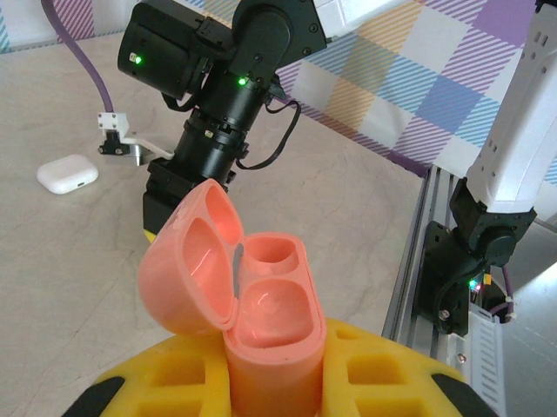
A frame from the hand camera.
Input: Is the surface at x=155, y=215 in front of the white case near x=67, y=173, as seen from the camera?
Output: Yes.
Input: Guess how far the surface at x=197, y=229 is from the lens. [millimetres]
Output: Approx. 75 millimetres.
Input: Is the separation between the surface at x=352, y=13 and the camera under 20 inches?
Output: Yes.
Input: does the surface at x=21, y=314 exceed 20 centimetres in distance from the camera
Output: Yes.
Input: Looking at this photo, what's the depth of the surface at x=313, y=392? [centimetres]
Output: Approx. 6.6 centimetres.
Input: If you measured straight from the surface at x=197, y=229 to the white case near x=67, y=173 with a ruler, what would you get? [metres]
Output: Approx. 0.386 metres.
